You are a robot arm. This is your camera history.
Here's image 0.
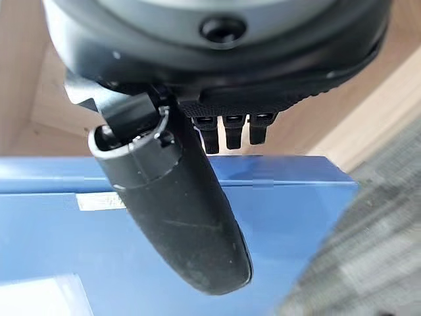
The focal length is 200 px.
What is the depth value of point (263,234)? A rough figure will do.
130 millimetres
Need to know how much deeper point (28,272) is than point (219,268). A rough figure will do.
35 millimetres
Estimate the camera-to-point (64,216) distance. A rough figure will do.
97 millimetres
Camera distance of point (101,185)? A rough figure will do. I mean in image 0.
93 millimetres
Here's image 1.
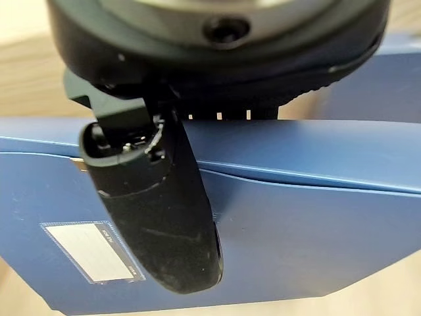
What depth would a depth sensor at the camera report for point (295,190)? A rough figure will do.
81 millimetres
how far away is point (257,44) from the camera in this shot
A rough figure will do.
45 millimetres
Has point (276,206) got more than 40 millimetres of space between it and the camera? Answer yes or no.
yes
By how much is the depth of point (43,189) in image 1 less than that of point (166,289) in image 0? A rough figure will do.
41 millimetres
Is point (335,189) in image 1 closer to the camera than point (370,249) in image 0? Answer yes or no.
yes
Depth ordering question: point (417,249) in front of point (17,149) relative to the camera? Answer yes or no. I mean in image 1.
no
